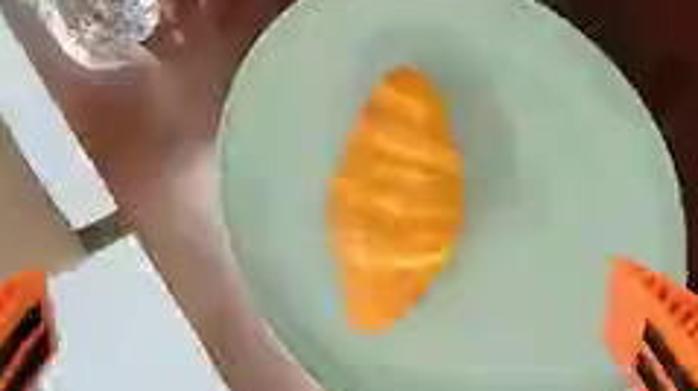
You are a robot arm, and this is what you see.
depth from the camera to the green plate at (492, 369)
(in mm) 367 millimetres.
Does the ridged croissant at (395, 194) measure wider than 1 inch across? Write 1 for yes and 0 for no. 1
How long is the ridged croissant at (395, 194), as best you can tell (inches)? 5.1 inches.
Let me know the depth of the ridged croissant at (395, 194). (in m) 0.339 metres.
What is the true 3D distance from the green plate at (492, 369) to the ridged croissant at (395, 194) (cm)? 11.3 centimetres.
